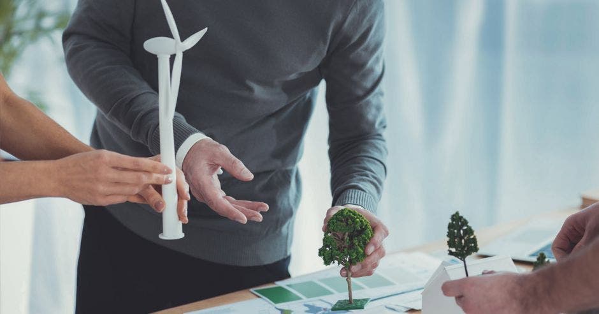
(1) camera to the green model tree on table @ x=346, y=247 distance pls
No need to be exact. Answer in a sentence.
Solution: The depth is 5 feet.
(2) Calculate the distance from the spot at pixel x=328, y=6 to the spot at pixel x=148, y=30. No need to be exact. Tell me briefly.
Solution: Straight line: 1 foot.
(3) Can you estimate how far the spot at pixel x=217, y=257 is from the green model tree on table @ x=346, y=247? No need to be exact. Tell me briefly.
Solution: 1 foot
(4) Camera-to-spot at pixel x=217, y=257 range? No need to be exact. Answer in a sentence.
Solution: The spot at pixel x=217, y=257 sits about 6 feet away.
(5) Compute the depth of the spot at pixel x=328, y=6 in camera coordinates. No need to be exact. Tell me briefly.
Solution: About 6 feet from the camera.
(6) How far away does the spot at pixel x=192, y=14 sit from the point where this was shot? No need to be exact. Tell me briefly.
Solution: Depth: 5 feet.
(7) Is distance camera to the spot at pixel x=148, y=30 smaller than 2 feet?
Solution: No
